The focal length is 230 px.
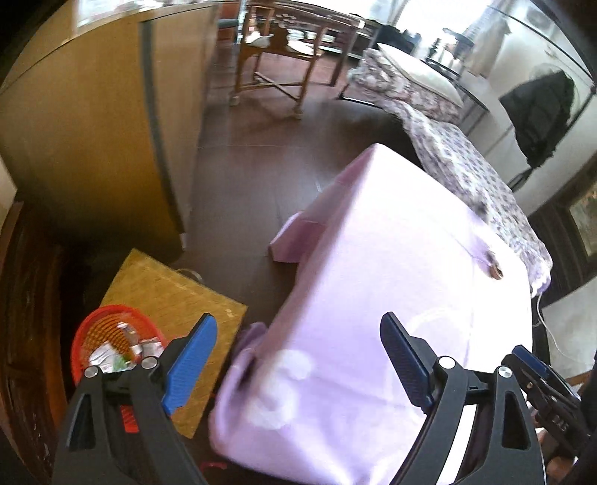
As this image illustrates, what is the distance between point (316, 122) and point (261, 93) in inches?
19.52

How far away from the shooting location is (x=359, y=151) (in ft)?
3.94

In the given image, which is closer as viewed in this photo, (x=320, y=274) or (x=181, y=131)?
(x=320, y=274)

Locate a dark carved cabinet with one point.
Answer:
(26, 317)

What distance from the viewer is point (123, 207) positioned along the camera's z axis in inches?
17.51

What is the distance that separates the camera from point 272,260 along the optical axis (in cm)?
76.7

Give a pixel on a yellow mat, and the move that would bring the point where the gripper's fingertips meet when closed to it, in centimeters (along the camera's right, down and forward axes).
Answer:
(168, 295), offset (-31.0, 6.2, 34.5)

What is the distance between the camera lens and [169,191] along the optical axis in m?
0.46

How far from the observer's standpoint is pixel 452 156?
2.719 ft

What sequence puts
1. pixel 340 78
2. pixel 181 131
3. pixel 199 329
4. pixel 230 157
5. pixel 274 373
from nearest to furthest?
pixel 199 329 < pixel 274 373 < pixel 181 131 < pixel 230 157 < pixel 340 78

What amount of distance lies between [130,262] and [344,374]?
57.0 cm

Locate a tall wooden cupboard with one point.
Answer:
[93, 131]

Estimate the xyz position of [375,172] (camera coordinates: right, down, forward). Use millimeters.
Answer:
(117, -126, 325)

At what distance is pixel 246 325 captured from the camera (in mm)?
653

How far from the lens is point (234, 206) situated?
2.725 feet

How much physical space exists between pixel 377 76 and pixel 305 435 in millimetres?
1578

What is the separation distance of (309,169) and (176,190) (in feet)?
2.19

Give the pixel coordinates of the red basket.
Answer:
[91,336]

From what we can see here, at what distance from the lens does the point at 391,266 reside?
248 mm

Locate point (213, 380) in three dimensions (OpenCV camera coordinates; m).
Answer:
(-0.184, 0.272, 0.417)
